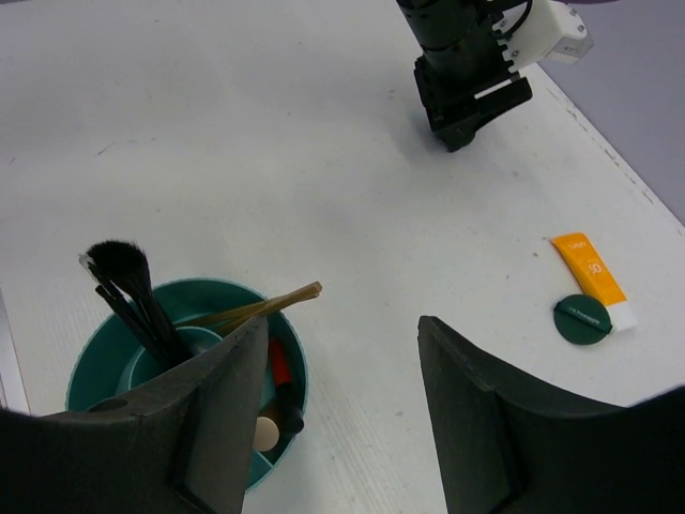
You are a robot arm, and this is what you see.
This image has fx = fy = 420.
Someone wants to drag the teal bowl at (110, 358) to the tan stick at (310, 291). Do they drag it right or left in the picture?

right

Relative to the black brush at (120, 261), where is the teal bowl at (110, 358) along the camera's left/right, up/down and forward/back axes? Round it.

2 in to the left, 3 in down and 4 in forward

